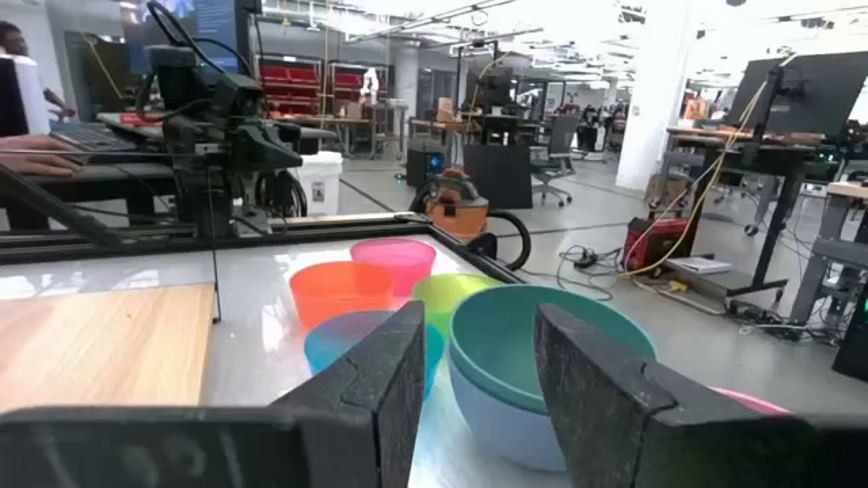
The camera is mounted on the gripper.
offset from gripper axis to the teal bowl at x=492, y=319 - 4 centimetres right / 14 centimetres down
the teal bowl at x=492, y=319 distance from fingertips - 28 centimetres
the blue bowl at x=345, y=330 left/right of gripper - left
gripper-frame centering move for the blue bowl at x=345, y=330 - 11 centimetres left / 19 centimetres down
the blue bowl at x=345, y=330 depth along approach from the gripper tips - 31 centimetres
